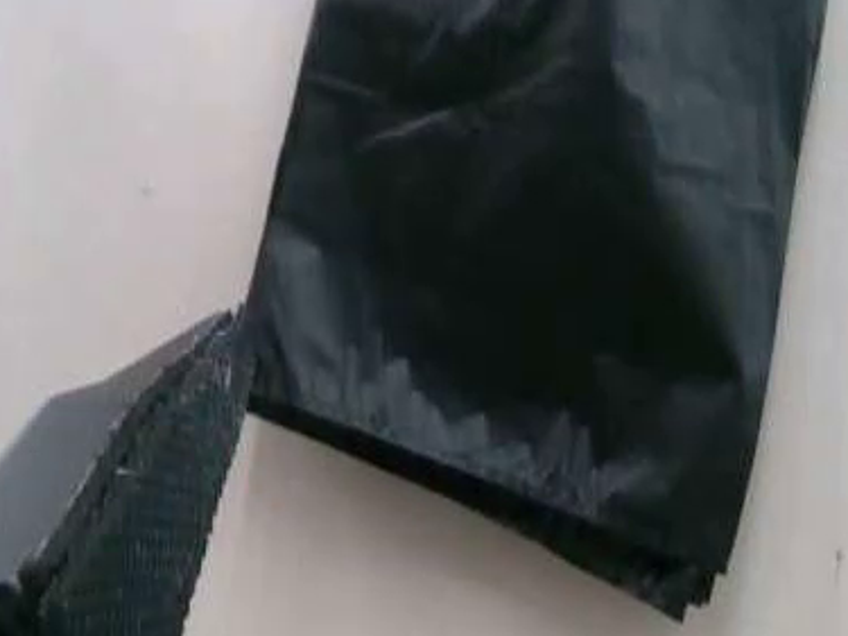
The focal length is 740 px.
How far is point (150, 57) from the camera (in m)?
0.547
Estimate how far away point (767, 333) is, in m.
0.374
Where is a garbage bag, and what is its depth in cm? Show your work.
Pixel: (512, 304)
Endpoints: (292, 117), (787, 216)
Size in the image = √((787 - 292)² + (216 - 117)²) = 505 px
Physical size ≈ 29.7 cm
Depth = focal length · physical size / size in the image = 740 · 29.7 / 505 = 43.5 cm
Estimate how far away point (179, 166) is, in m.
0.531
